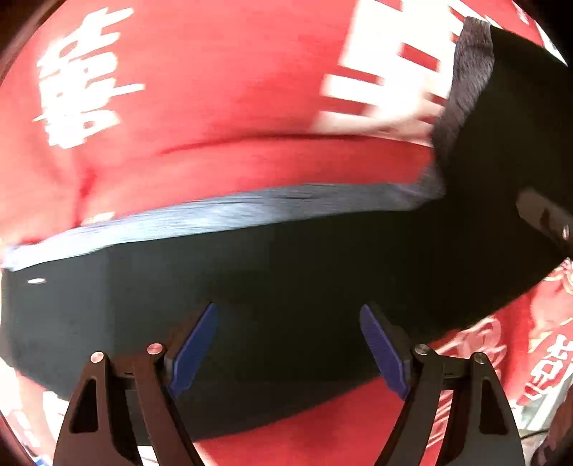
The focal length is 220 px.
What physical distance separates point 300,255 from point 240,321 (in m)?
0.073

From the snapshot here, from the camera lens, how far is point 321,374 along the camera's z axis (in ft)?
0.540

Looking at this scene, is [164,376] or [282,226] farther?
[282,226]

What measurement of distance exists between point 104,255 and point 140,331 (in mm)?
92

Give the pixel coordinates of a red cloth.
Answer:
(215,90)

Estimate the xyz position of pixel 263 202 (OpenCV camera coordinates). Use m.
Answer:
(-0.023, -0.035, 0.190)

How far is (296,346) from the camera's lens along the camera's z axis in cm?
15.9

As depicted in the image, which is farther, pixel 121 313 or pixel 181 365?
pixel 121 313

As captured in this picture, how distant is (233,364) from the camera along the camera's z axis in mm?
161

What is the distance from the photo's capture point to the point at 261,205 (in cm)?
18.9

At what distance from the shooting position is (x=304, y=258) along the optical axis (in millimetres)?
181

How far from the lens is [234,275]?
173mm

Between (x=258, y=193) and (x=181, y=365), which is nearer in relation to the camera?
(x=181, y=365)

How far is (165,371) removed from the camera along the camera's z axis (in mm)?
62

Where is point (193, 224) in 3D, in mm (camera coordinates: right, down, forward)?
(-89, -18, 191)

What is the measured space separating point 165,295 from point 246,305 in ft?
0.259

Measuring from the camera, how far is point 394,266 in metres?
0.184

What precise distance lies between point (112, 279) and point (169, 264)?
0.071 meters
